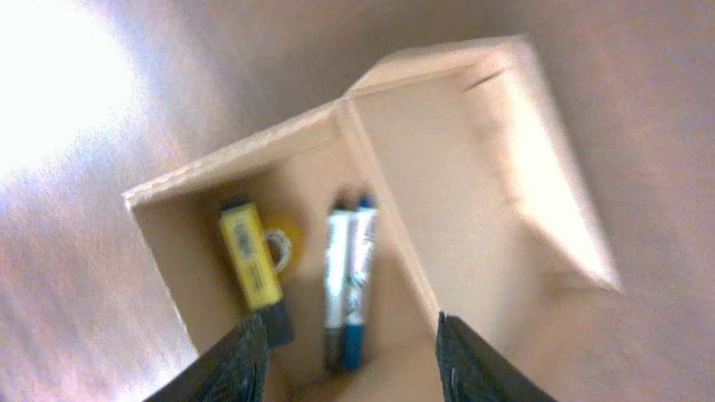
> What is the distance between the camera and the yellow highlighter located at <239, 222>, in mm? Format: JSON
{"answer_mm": 269}
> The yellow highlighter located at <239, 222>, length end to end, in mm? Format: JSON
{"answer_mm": 115}
